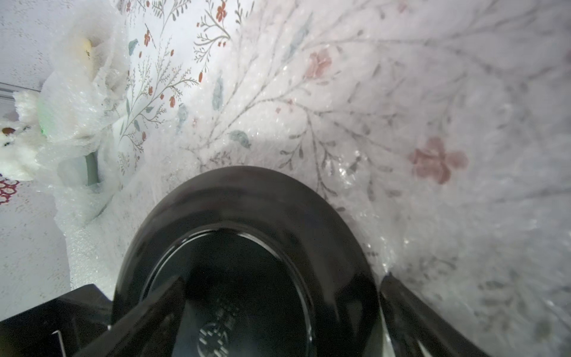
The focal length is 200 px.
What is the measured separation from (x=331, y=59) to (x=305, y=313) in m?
0.12

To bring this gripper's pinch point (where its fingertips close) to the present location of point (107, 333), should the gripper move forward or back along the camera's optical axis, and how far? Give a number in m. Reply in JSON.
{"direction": "back", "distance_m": 0.033}

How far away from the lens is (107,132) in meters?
0.34

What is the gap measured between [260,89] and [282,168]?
55mm

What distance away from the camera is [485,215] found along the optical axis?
7.8 centimetres

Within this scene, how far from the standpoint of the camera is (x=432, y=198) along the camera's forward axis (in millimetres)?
87

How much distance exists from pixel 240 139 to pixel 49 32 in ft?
2.27

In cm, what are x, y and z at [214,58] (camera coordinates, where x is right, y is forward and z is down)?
(-5.9, 17.1, -9.3)

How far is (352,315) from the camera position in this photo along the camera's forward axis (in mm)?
86

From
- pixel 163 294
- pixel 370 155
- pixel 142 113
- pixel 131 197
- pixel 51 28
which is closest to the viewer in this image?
pixel 163 294

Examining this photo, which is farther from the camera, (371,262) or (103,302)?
(103,302)

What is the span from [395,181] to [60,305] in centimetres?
23.0

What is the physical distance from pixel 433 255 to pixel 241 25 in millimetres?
181

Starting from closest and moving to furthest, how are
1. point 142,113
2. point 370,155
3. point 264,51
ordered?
point 370,155 < point 264,51 < point 142,113

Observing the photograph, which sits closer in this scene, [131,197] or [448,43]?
[448,43]

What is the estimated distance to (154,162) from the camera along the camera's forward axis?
0.24 meters

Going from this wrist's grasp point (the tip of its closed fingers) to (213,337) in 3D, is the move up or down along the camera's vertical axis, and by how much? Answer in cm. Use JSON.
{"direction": "down", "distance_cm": 2.1}

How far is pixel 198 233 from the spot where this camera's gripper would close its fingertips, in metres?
0.05

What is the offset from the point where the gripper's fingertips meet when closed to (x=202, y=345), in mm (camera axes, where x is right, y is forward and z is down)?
(-39, 1, 26)

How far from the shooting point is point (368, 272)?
0.10 meters

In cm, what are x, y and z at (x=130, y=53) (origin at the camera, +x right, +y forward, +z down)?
(-21.2, 27.6, -15.7)

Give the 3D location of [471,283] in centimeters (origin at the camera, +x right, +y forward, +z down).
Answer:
(7.6, 8.0, 4.1)

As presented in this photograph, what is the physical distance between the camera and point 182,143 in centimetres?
20.3

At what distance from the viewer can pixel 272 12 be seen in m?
0.13

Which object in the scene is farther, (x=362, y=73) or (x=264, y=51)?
(x=264, y=51)

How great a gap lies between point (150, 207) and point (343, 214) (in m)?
0.24

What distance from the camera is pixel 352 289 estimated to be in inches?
3.51
